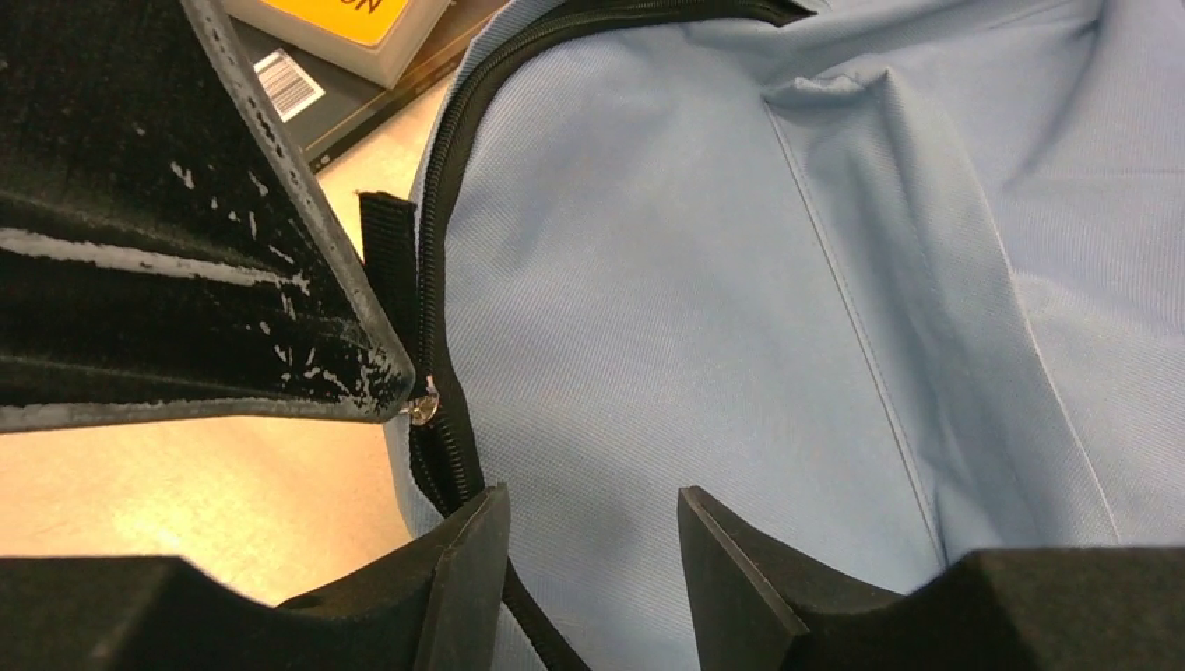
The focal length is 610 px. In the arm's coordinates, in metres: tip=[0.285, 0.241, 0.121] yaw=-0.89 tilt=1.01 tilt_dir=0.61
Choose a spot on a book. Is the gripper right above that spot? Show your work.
Book: pixel (334, 105)
Going straight down, the gripper lands at: (580, 497)
Error right in the picture ≈ -0.106 m
Error up in the picture ≈ 0.171 m
Picture right, in the arm's axes = (cos(yaw), sin(yaw)) = (cos(-0.89), sin(-0.89)) = (0.629, -0.777)
Picture up, in the arm's axes = (-sin(yaw), cos(yaw)) = (0.777, 0.629)
Move = error right × picture right + error up × picture up = -0.106 × (0.629, -0.777) + 0.171 × (0.777, 0.629) = (0.066, 0.190) m
Target = tip + move = (0.285, 0.241) + (0.066, 0.190) = (0.351, 0.431) m
Length of the move = √(0.066² + 0.190²) = 0.201 m
Lined up (within 0.02 m)? 0.201 ≥ 0.02, so no
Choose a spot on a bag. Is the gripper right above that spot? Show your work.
Bag: pixel (791, 236)
Going straight down, the gripper lands at: (580, 497)
Error right in the picture ≈ 0.083 m
Error up in the picture ≈ 0.096 m
Picture right, in the arm's axes = (cos(yaw), sin(yaw)) = (cos(-0.89), sin(-0.89)) = (0.629, -0.777)
Picture up, in the arm's axes = (-sin(yaw), cos(yaw)) = (0.777, 0.629)
Move = error right × picture right + error up × picture up = 0.083 × (0.629, -0.777) + 0.096 × (0.777, 0.629) = (0.127, -0.004) m
Target = tip + move = (0.285, 0.241) + (0.127, -0.004) = (0.412, 0.237) m
Length of the move = √(0.127² + (-0.004)²) = 0.127 m
Lined up (within 0.02 m)? 0.127 ≥ 0.02, so no
